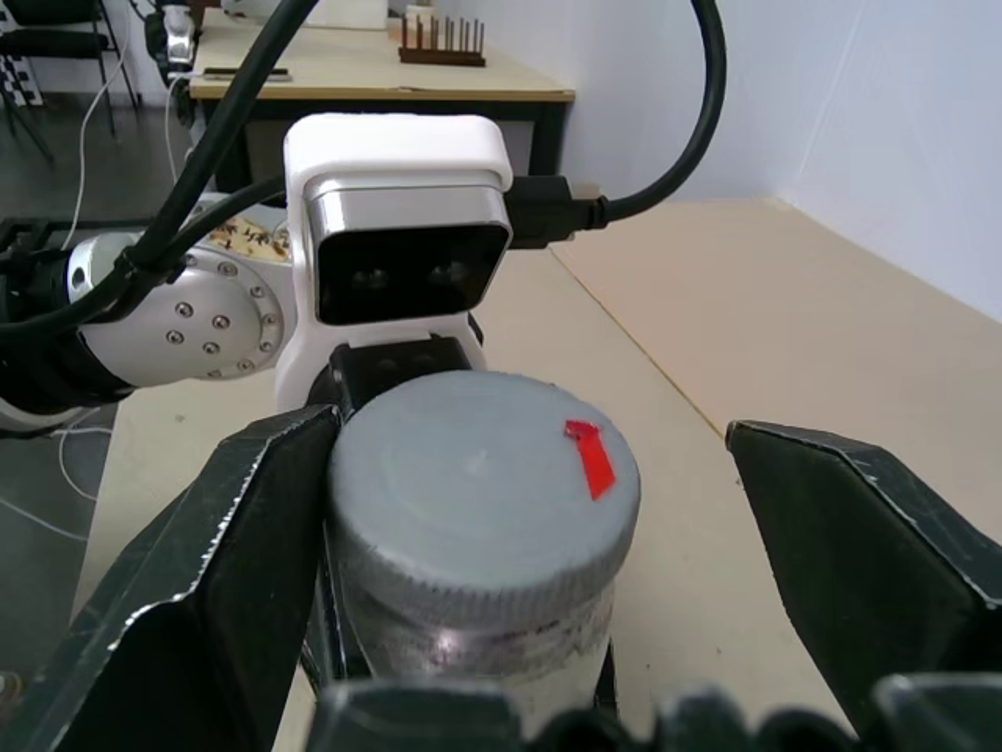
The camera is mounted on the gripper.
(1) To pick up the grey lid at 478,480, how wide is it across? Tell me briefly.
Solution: 4.3cm
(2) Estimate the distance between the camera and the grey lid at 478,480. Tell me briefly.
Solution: Looks like 8.8cm.
